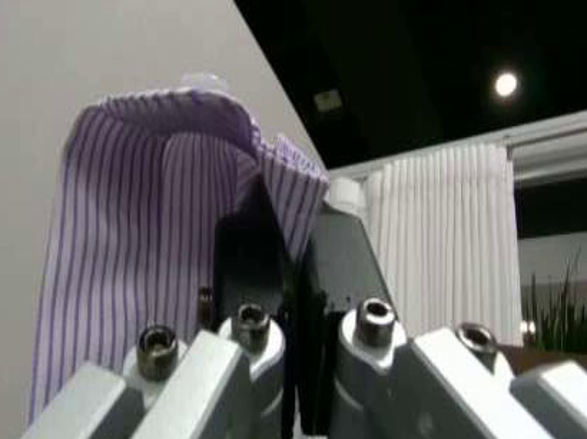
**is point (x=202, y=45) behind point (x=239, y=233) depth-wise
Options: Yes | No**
Yes

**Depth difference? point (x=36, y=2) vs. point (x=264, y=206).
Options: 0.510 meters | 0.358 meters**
0.510 meters

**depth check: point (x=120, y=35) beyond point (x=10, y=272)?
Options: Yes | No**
Yes

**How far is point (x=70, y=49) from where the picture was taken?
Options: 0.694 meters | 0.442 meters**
0.694 meters

